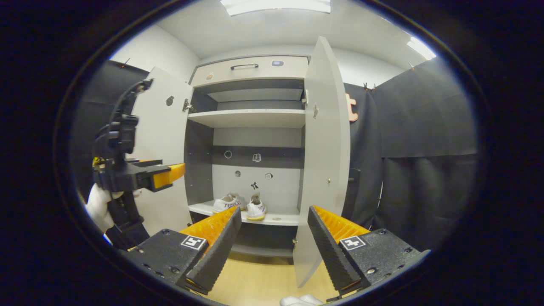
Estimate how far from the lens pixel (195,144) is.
The camera is 0.560 metres from pixel (195,144).

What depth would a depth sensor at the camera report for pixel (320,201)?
It's roughly 0.250 metres from the lens.

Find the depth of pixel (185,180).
Close to 0.485 metres.

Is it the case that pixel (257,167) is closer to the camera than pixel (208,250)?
No.

